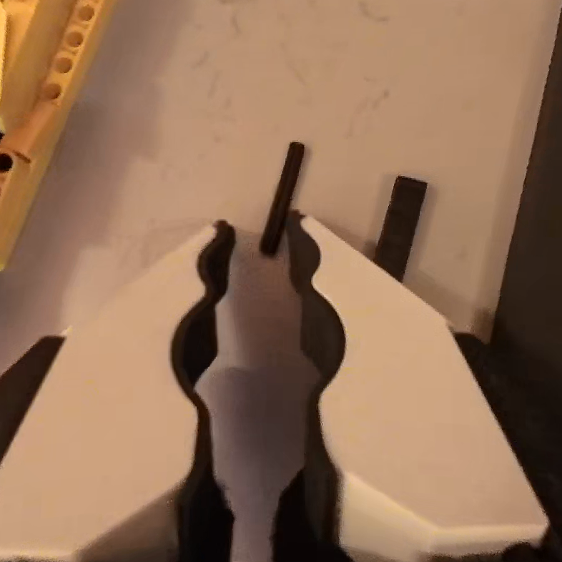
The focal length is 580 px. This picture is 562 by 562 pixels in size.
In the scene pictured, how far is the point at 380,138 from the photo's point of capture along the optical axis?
16.0cm

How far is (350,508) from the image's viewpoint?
71 mm

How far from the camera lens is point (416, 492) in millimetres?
70

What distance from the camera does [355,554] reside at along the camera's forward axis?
0.074 meters

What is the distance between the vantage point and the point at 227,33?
0.164m

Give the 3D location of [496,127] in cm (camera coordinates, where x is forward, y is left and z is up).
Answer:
(15.9, -5.9, 4.2)

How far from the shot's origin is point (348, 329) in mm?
97

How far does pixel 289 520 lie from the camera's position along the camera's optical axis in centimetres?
14.9

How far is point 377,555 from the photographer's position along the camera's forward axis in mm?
71

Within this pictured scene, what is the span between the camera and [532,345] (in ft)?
0.457
